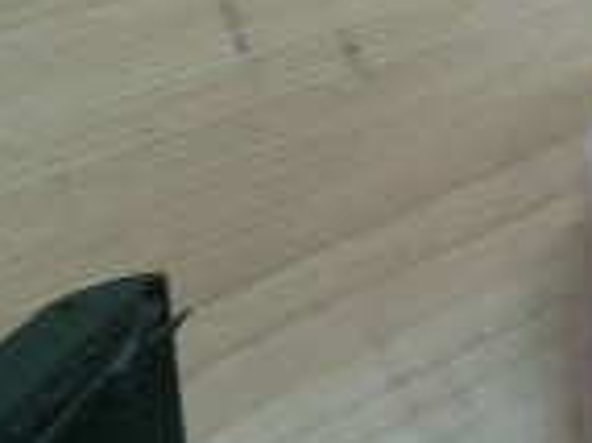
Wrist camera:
How far does the surface at (387,296) lie from the point of view of this shot?
A. 16.3 centimeters
B. 9.8 centimeters
C. 44.8 centimeters
D. 27.0 centimeters
A
Is the surface at (217,6) farther from the camera than the surface at (258,283)?
A. No
B. Yes
B
How far is the surface at (436,233) from me, looking through this camera?
A. 16.9 centimeters
B. 3.8 centimeters
C. 10.3 centimeters
D. 6.2 centimeters
A
Quick one: depth of the surface at (382,279)?
A. 8.5 centimeters
B. 16.5 centimeters
C. 4.4 centimeters
B
need distance the surface at (312,167) to the surface at (382,279)
A. 12.3 centimeters
B. 7.6 centimeters
C. 2.9 centimeters
D. 4.7 centimeters
C
Taking depth into account, what's the distance between the surface at (258,283) and the surface at (387,296)?
A. 4.7 centimeters
B. 1.2 centimeters
C. 0.6 centimeters
D. 2.4 centimeters
D
How far is the surface at (192,374) from me, looking through this camera?
A. 44.0 centimeters
B. 16.1 centimeters
C. 26.6 centimeters
B
